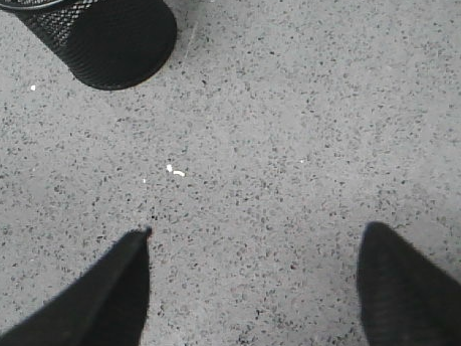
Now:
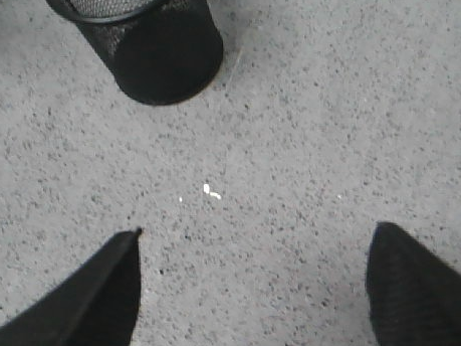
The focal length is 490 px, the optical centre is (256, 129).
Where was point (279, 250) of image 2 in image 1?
[246, 221]
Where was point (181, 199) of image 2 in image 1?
[144, 181]
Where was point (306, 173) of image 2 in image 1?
[268, 142]
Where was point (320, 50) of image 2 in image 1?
[274, 18]
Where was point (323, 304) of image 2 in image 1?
[292, 267]
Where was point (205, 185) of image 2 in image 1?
[168, 164]
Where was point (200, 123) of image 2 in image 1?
[158, 103]
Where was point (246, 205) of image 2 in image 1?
[210, 180]
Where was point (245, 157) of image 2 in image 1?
[206, 132]
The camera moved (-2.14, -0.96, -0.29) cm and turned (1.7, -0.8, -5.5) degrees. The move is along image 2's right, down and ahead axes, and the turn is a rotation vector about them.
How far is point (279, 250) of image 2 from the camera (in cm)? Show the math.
Same point in image 1: (246, 221)
Lens distortion: small
Corrected for the turn = (246, 221) rotated by (-1.7, 0.8, 5.5) degrees = (243, 235)
Parallax in x = 243 - 279 = -36 px
Pixels from centre = 243 - 256 = -13 px
Depth = (focal length * move right - pixels from centre * move ahead) / parallax = (490 * (-2.14) - (-13) * (-0.29)) / (-36) = (-1048.6 - 3.77) / (-36) = -1052.37 / (-36) = 29.2 cm
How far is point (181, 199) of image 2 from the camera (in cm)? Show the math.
Same point in image 1: (144, 181)
Lens distortion: small
Corrected for the turn = (144, 181) rotated by (-1.7, 0.8, 5.5) degrees = (146, 185)
Parallax in x = 146 - 181 = -35 px
Pixels from centre = 146 - 256 = -110 px
Depth = (focal length * move right - pixels from centre * move ahead) / parallax = (490 * (-2.14) - (-110) * (-0.29)) / (-35) = (-1048.6 - 31.9) / (-35) = -1080.5 / (-35) = 30.9 cm
